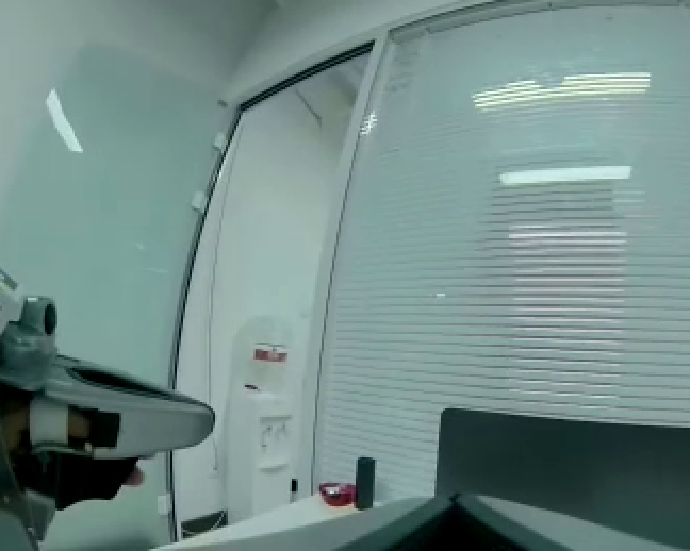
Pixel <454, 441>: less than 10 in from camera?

no

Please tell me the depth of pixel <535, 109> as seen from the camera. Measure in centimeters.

approximately 69.2 cm

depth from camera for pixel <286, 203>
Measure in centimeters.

approximately 232.4 cm

